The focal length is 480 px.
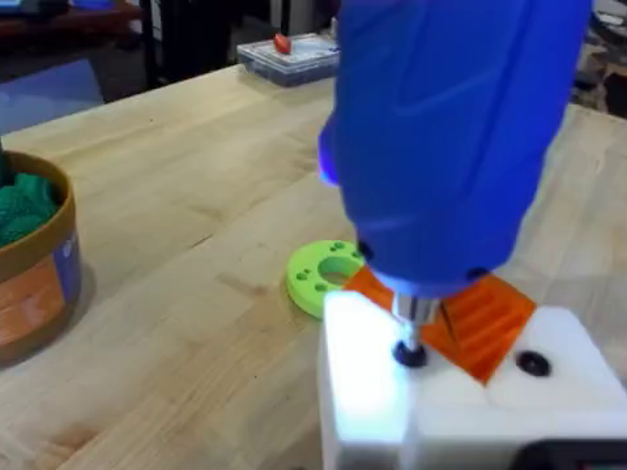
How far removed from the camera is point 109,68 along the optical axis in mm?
3025

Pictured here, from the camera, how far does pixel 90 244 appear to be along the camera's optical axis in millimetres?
424

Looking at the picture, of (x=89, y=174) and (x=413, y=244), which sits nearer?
(x=413, y=244)

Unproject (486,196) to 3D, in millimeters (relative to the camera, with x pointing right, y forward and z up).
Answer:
(33, 92, 7)

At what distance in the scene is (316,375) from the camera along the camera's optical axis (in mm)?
340

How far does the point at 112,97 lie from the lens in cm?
269.5

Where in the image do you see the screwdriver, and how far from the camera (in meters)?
(451, 131), 0.085 meters

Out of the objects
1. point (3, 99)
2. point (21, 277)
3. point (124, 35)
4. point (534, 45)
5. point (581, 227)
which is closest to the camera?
point (534, 45)

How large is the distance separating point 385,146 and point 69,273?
0.974 feet

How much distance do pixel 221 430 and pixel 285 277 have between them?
152mm

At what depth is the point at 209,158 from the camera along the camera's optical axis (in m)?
0.57

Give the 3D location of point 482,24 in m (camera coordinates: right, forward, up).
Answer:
(0.026, 0.075, 0.033)

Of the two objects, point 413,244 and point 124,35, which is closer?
point 413,244

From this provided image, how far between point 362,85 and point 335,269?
33.7cm

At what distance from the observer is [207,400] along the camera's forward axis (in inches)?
12.39

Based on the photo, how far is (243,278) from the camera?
0.41 meters

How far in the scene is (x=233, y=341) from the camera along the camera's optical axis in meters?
0.36
